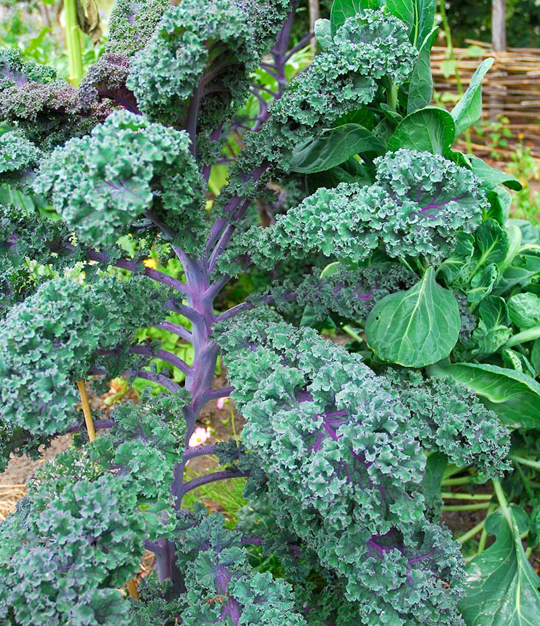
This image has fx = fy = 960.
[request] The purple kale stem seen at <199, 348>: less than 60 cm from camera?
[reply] no
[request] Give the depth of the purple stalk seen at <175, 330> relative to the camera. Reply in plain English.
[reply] 124.7 cm.
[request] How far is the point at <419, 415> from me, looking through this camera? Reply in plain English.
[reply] I'd estimate 112.3 cm.
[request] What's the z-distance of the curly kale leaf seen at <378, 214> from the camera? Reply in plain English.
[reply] Roughly 105.1 cm.
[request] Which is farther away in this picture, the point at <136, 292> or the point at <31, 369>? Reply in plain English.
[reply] Looks like the point at <136, 292>.
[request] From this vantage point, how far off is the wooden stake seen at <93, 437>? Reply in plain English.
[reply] The depth is 113.4 cm.
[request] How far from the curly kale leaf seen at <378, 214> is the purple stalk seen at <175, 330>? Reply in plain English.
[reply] ~33.7 cm
